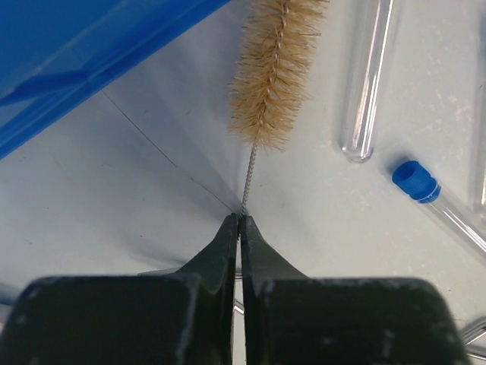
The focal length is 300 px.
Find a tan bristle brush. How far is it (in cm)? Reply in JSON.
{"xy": [281, 32], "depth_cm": 10.7}
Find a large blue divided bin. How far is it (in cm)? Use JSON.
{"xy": [107, 36], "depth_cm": 11.1}
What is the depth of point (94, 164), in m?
0.146
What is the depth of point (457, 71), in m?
0.110
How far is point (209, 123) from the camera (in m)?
0.130
